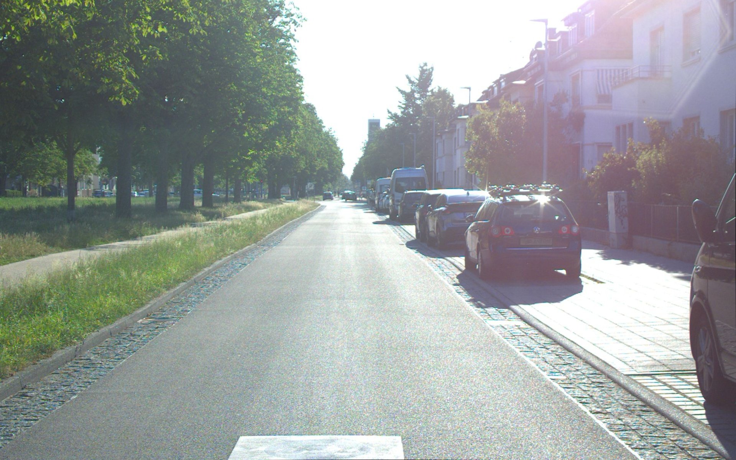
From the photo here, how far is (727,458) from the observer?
26.3ft

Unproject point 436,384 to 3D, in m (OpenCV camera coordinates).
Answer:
(0.58, 1.30, 10.77)

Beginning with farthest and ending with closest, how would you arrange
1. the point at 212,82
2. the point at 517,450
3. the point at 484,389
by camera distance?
the point at 212,82, the point at 484,389, the point at 517,450

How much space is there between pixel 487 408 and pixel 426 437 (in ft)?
4.44

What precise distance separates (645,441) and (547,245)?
13.8m

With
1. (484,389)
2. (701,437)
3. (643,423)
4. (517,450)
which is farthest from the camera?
(484,389)

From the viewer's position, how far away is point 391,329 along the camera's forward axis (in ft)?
50.5

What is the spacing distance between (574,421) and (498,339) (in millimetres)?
5393

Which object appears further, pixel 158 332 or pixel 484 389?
pixel 158 332

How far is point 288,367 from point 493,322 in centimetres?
539

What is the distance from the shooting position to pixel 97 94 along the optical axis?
3829 cm

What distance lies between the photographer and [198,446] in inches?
321

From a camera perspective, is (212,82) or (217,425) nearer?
(217,425)

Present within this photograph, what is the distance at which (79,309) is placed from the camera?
15.2 m

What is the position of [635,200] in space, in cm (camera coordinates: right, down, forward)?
(636, -58, 3095)

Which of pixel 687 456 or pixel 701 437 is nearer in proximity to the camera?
pixel 687 456

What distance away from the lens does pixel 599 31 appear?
58215mm

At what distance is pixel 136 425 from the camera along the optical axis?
29.2 ft

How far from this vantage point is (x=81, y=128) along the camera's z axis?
40.7 metres

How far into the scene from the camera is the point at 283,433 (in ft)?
28.1

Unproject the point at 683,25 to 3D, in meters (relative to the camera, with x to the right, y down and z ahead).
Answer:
(9.53, -5.94, 39.36)

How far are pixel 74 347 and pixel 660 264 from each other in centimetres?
1575

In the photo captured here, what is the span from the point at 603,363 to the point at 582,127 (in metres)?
45.9
